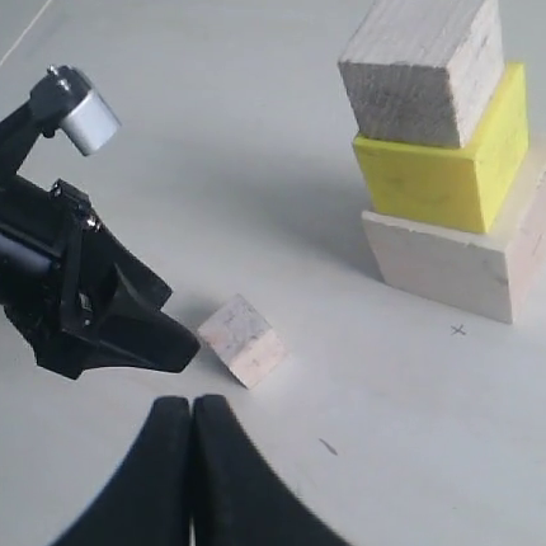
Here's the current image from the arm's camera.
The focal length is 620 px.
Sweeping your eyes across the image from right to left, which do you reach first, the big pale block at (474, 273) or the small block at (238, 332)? the big pale block
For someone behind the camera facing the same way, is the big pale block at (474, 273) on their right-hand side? yes
